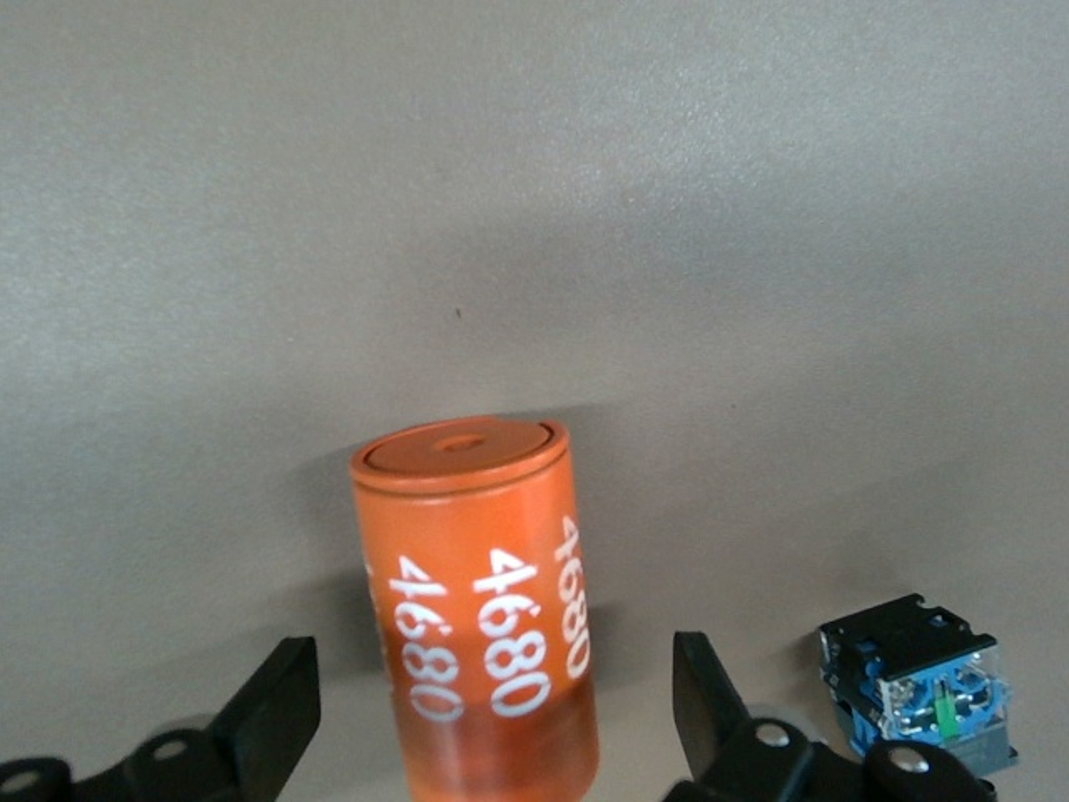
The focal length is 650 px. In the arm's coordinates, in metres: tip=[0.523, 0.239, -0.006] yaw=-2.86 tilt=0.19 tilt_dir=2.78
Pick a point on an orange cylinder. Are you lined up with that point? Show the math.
Orange cylinder: pixel (476, 610)
Spot straight below the gripper: (499, 653)
Offset right in the picture: about -0.007 m
Offset up in the picture: about 0.033 m
Picture right, in the arm's axes = (cos(yaw), sin(yaw)) = (cos(-2.86), sin(-2.86)) = (-0.961, -0.278)
Picture up, in the arm's axes = (-sin(yaw), cos(yaw)) = (0.278, -0.961)
Move = offset right * picture right + offset up * picture up = -0.007 * (-0.961, -0.278) + 0.033 * (0.278, -0.961) = (0.016, -0.030) m
Goal = tip + move = (0.523, 0.239) + (0.016, -0.030) = (0.539, 0.209) m
Distance to move = sqrt(0.016^2 + (-0.030)^2) = 0.034 m
Lined up (within 0.02 m)? 0.034 >= 0.02, so no
